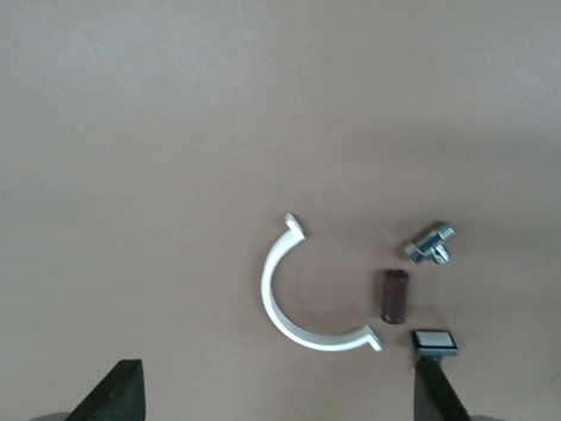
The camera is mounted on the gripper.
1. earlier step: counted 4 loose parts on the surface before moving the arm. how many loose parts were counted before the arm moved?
4 loose parts
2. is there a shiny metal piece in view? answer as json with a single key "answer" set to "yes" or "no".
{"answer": "yes"}
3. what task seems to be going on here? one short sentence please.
the gripper seems to be about to pick up small parts lying on a flat surface.
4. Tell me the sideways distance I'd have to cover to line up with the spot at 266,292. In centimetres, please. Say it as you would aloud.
four centimetres left
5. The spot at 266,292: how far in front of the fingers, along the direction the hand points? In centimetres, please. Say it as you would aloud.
thirty-seven centimetres
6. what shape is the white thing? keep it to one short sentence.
it's a curved c-like arc with small flared ends.
